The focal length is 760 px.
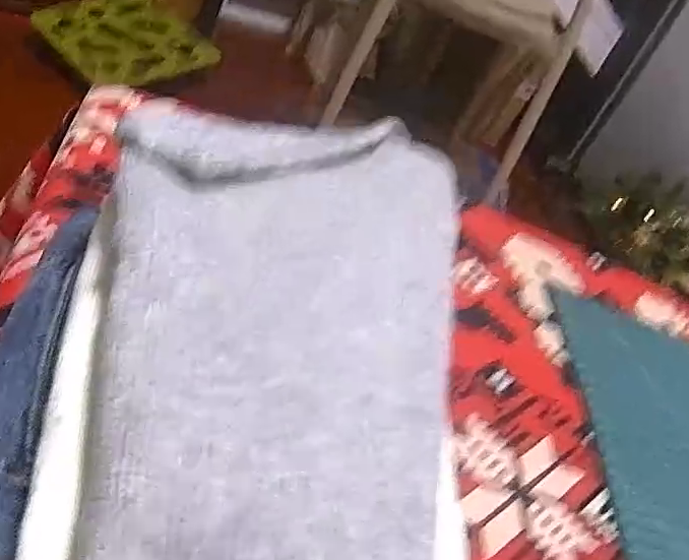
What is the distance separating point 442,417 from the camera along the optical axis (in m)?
0.23

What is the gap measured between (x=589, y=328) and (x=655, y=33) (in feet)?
4.53

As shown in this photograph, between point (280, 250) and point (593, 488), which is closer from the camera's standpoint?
point (280, 250)

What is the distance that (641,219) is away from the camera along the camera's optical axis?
1.73m

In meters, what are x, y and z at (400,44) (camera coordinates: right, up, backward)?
(0.142, 0.561, -1.736)

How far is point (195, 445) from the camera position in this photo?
0.598ft

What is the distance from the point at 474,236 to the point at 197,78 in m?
1.16

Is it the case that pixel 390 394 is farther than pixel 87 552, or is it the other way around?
pixel 390 394

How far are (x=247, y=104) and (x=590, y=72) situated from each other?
2.775 ft

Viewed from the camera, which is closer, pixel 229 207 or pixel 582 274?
pixel 229 207

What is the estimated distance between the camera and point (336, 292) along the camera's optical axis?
240mm

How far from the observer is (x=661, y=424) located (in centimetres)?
46.9

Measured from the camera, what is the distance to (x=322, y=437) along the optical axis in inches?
7.88

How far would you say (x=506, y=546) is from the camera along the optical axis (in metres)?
0.34

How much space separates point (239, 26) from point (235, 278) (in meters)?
1.73

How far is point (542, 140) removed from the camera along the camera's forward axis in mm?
1911

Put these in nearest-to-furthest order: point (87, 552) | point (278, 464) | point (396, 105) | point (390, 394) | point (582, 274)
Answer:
point (87, 552)
point (278, 464)
point (390, 394)
point (582, 274)
point (396, 105)

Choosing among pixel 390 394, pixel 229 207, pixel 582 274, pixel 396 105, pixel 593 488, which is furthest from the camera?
pixel 396 105

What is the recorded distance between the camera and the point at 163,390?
19.1cm

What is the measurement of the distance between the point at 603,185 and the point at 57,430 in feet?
5.81

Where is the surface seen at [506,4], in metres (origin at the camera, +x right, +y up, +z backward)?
(0.308, 0.518, -1.327)

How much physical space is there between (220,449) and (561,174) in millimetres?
1785

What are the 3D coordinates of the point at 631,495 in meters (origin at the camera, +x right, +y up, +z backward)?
(0.169, -0.117, -0.404)
